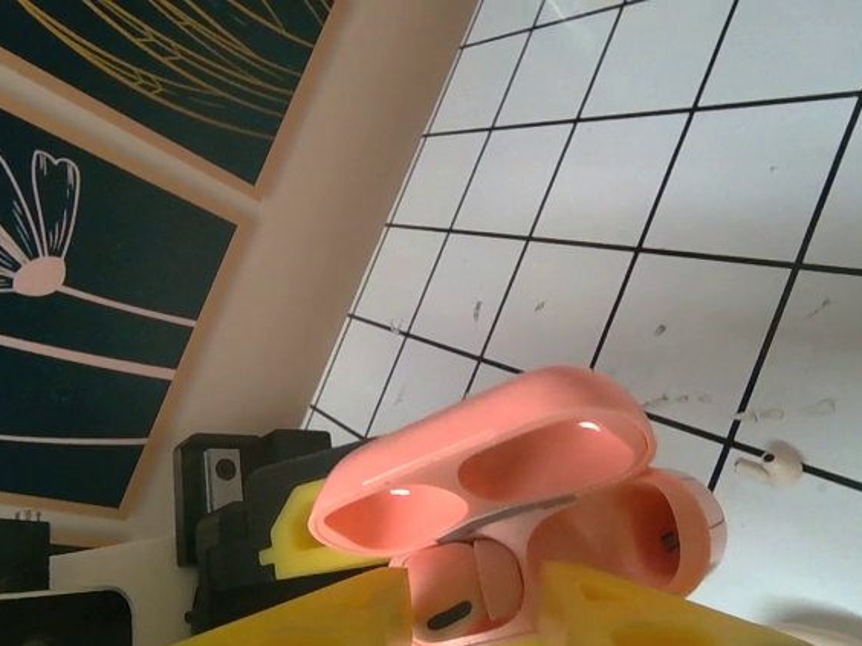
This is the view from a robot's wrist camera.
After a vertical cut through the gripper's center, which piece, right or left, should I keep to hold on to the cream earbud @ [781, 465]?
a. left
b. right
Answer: b
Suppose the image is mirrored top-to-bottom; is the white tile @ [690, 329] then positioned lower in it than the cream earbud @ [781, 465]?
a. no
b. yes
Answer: b
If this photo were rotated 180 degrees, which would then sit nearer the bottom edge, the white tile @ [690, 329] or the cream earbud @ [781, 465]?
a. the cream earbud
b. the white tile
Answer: b
